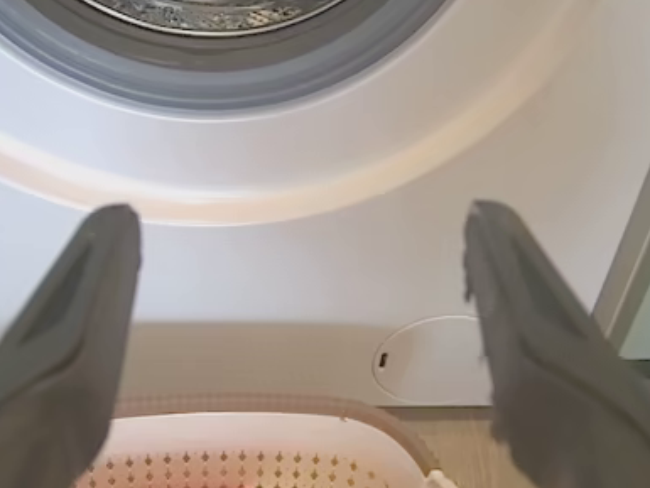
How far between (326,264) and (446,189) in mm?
105

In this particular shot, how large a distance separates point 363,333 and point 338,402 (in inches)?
4.01

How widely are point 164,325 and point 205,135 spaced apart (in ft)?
0.554

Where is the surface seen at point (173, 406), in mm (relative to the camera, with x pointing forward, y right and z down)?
(570, -101, 105)

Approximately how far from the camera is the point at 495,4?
0.490m

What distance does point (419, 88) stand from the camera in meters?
0.529

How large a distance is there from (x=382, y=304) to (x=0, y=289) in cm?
27.6

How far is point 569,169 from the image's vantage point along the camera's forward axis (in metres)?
0.560

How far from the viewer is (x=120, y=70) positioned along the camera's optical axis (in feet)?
1.655

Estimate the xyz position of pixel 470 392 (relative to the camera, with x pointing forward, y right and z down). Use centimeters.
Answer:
(72.7, 12.1, 12.3)

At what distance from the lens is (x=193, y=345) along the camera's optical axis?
659 mm

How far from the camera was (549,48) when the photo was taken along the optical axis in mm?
503

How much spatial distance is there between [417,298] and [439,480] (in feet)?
0.490

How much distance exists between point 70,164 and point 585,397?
1.677ft

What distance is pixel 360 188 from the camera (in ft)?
1.863

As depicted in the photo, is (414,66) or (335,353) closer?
(414,66)

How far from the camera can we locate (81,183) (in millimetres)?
555

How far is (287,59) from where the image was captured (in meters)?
0.512

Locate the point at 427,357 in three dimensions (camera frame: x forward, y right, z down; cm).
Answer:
(69.2, 8.2, 8.9)
